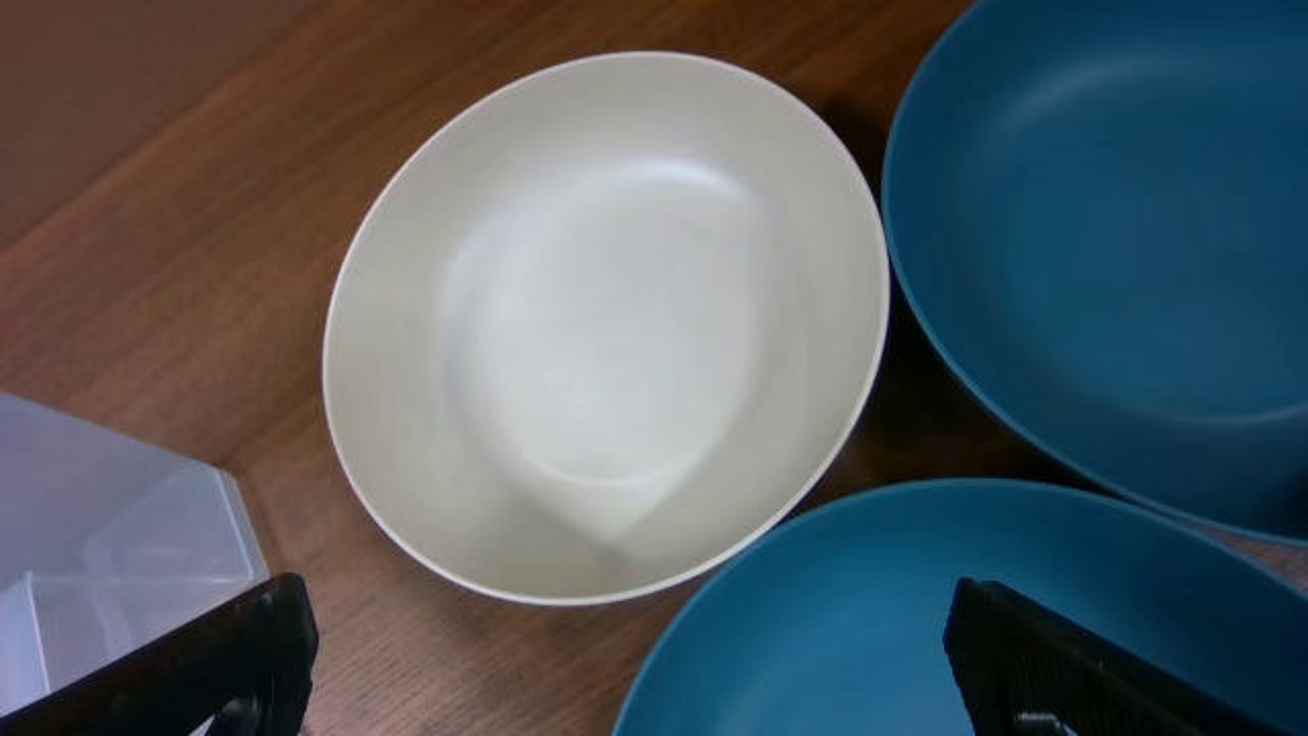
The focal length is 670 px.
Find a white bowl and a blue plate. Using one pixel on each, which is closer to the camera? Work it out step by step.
White bowl: pixel (610, 299), depth: about 27.7 cm
Blue plate: pixel (802, 651), depth: about 20.6 cm
Comparison: 20.6 < 27.7
Answer: blue plate
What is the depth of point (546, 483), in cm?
25.6
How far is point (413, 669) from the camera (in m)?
0.249
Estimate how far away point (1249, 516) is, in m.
0.176
